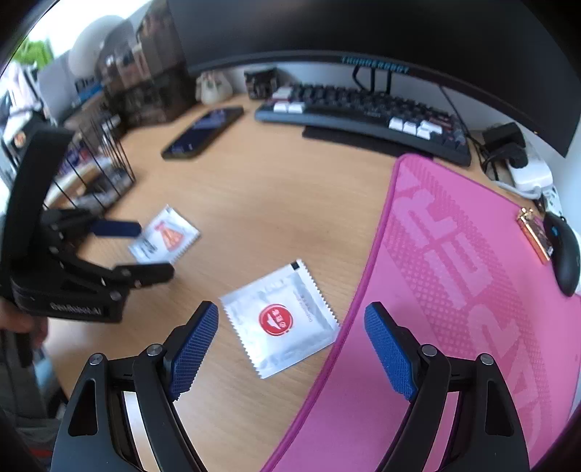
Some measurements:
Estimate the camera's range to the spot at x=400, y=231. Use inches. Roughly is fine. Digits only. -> 7
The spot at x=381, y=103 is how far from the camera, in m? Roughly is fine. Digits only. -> 0.25
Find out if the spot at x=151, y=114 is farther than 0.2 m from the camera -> Yes
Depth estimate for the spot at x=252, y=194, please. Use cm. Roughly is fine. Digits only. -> 21
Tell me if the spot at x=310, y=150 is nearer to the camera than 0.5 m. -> Yes
